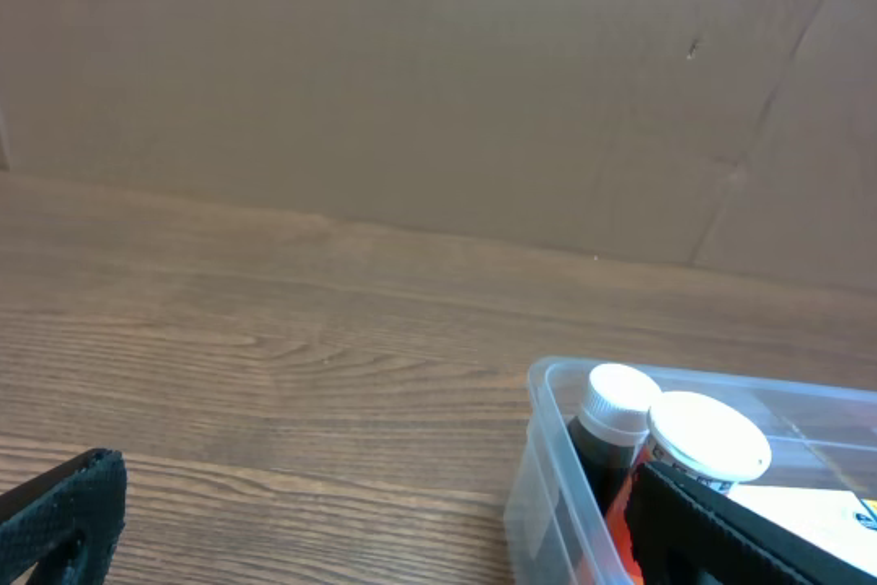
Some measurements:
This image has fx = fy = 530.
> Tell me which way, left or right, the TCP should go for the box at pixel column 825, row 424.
I'm going with right.
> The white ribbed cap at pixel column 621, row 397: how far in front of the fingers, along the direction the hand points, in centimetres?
The white ribbed cap at pixel column 621, row 397: 9.9 centimetres.
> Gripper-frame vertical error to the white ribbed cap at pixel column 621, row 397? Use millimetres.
It's 57 millimetres down in the gripper's frame.
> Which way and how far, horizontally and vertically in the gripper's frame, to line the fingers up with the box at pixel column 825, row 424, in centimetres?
Move 23.3 centimetres to the right and 10.7 centimetres down.
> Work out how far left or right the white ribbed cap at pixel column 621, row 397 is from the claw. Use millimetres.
About 98 millimetres to the right, I think.
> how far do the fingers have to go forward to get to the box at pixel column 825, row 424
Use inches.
Approximately 5.6 inches.
